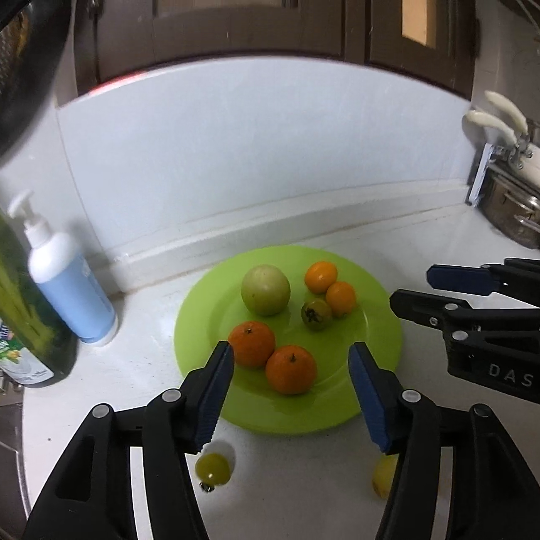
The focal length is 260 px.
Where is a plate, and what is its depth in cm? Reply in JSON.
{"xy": [211, 299], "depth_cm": 26.6}
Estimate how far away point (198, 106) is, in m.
0.205
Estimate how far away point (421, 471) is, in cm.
4.4
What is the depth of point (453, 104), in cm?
31.6
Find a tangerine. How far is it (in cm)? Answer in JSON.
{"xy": [291, 369], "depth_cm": 18.5}
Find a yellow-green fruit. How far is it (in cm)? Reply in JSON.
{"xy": [212, 467], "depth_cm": 13.9}
